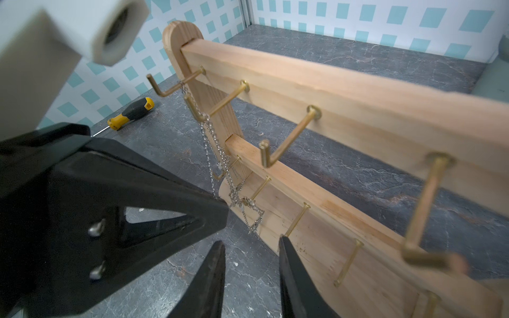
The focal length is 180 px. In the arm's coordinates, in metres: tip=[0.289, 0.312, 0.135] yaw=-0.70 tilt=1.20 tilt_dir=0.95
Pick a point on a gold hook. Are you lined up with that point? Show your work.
Gold hook: at (269, 157)
Going straight down, the gripper lands at: (276, 288)
Gap right in the image ≈ 0.018 m, after correcting for the viewing angle (in raw pixels, the point is left of the landing spot)
Gap up in the image ≈ 0.013 m
Image right, in the arm's axes = (cos(yaw), sin(yaw)) = (cos(-0.70), sin(-0.70)) = (0.765, -0.644)
Image up, in the arm's axes = (-sin(yaw), cos(yaw)) = (0.644, 0.765)
Move = gap right · image right + gap up · image up = 0.018 · (0.765, -0.644) + 0.013 · (0.644, 0.765) = (0.022, -0.002) m
Goal = tip + move = (0.289, 0.312) + (0.022, -0.002) = (0.311, 0.310) m
Length of the move = √(0.022² + (-0.002)²) = 0.022 m
Lined up (within 0.02 m)? 0.022 ≥ 0.02, so no
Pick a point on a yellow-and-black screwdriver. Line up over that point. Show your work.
Yellow-and-black screwdriver: at (140, 107)
Going straight down, the gripper lands at: (276, 288)
Gap right in the image ≈ -0.284 m
Gap up in the image ≈ 0.326 m
Image right, in the arm's axes = (cos(yaw), sin(yaw)) = (cos(-0.70), sin(-0.70)) = (0.765, -0.644)
Image up, in the arm's axes = (-sin(yaw), cos(yaw)) = (0.644, 0.765)
Move = gap right · image right + gap up · image up = -0.284 · (0.765, -0.644) + 0.326 · (0.644, 0.765) = (-0.007, 0.432) m
Goal = tip + move = (0.289, 0.312) + (-0.007, 0.432) = (0.282, 0.744) m
Length of the move = √((-0.007)² + 0.432²) = 0.432 m
Lined up to begin with (within 0.02 m)? 0.432 ≥ 0.02, so no
